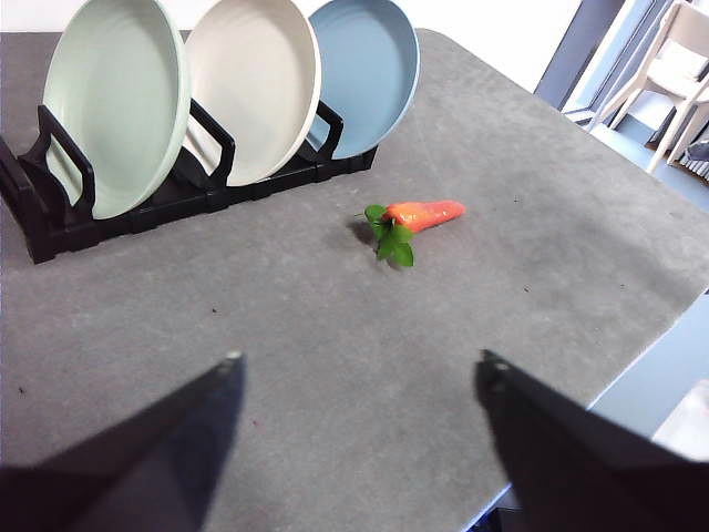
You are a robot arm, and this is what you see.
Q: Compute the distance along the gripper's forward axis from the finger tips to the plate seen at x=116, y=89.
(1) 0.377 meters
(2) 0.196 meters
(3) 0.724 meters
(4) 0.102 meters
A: (1) 0.377 meters
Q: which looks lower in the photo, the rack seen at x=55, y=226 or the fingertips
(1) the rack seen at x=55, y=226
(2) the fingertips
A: (2) the fingertips
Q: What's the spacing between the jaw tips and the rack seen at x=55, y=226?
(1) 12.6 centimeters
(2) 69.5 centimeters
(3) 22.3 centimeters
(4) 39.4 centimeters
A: (4) 39.4 centimeters
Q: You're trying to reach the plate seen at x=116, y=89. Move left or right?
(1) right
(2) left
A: (2) left
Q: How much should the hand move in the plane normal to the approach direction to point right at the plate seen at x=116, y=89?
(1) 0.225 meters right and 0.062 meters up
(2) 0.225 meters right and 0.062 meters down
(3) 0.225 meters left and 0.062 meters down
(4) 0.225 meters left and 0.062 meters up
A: (4) 0.225 meters left and 0.062 meters up
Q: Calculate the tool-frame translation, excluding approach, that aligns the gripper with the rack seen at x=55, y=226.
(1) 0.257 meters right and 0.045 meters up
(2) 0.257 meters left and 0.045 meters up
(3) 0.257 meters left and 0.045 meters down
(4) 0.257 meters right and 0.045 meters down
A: (3) 0.257 meters left and 0.045 meters down
